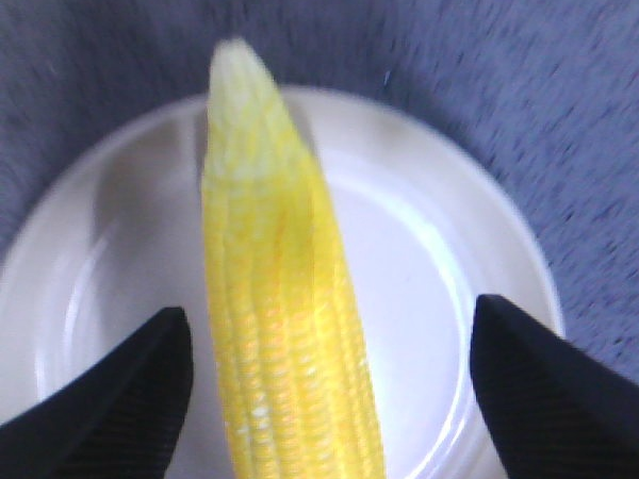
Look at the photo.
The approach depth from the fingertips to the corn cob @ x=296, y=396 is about 12 mm.
